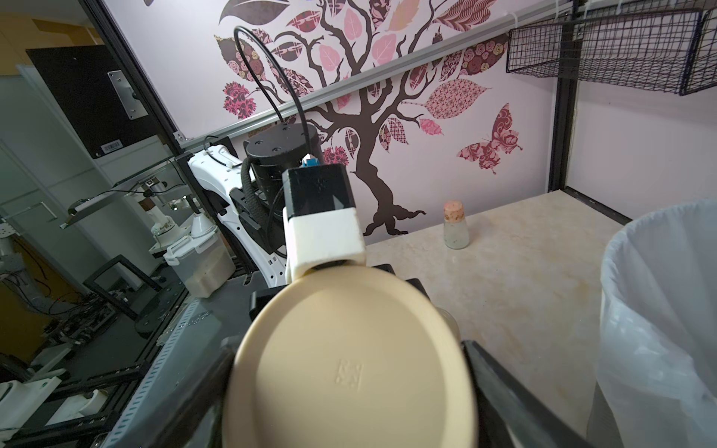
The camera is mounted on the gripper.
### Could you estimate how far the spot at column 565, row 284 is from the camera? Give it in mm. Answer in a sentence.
From where the picture was taken, the spot at column 565, row 284 is about 506 mm away.

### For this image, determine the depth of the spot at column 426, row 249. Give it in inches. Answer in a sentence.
The range from the camera to the spot at column 426, row 249 is 27.9 in.

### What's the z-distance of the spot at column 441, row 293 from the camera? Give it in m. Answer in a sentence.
Measured from the camera, the spot at column 441, row 293 is 0.580 m away.

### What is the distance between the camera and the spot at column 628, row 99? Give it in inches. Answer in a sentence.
The range from the camera to the spot at column 628, row 99 is 20.8 in.

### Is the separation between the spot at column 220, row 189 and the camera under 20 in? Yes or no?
yes

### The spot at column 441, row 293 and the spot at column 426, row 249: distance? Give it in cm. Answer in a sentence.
Going straight from the spot at column 441, row 293 to the spot at column 426, row 249 covers 15.0 cm.

